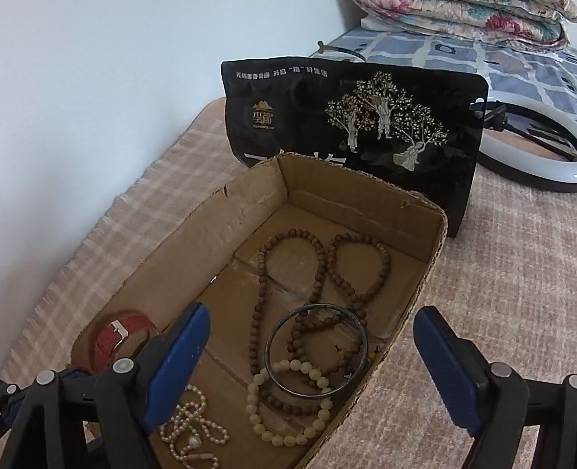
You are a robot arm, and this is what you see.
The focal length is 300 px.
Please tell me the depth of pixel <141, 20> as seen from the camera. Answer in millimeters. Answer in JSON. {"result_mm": 321}
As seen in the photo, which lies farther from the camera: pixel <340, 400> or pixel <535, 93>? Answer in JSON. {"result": "pixel <535, 93>"}
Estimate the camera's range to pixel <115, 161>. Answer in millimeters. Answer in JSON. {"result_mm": 380}
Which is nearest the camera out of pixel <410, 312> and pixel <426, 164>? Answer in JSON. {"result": "pixel <410, 312>"}
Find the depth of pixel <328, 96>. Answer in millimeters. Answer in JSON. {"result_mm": 220}
